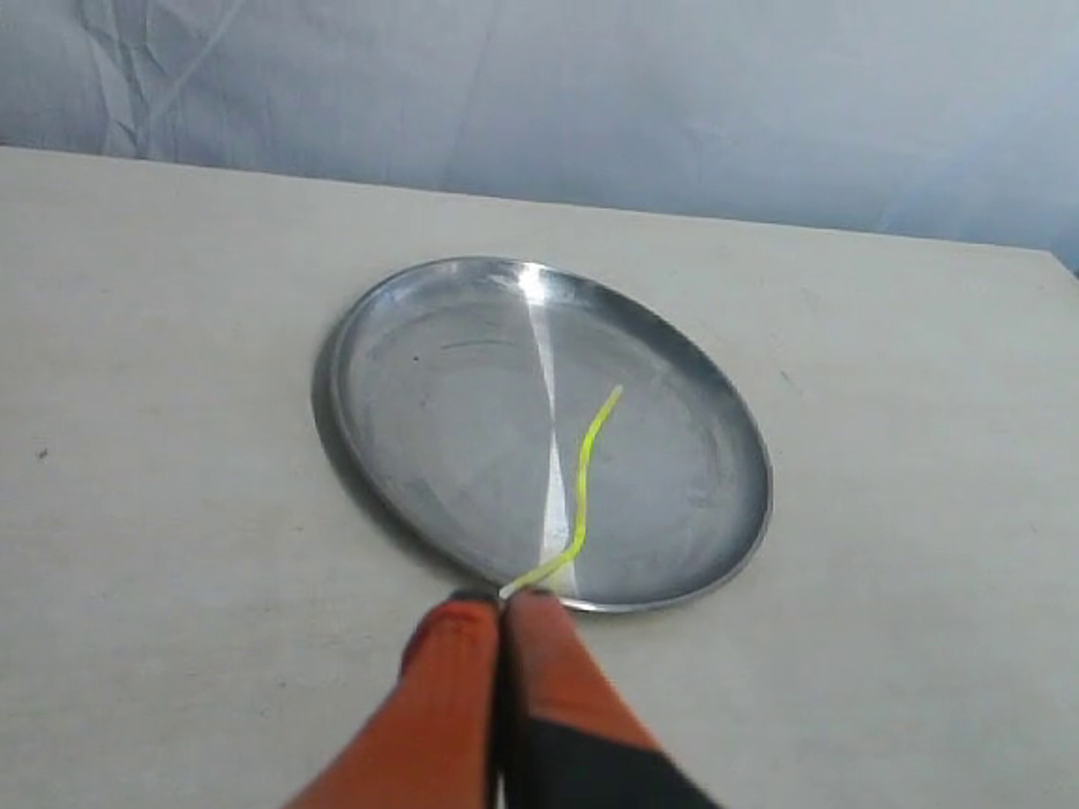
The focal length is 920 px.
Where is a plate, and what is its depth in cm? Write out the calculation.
Pixel: (471, 370)
Endpoints: (355, 306), (742, 564)
Apparent span = √((742 − 355)² + (564 − 306)²) = 465 px
Actual span ≈ 25.1 cm
Depth = focal length × actual span ÷ apparent span = 920 × 25.1 ÷ 465 = 49.7 cm
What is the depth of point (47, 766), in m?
0.324
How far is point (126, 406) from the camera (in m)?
0.438
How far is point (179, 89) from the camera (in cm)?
66.9
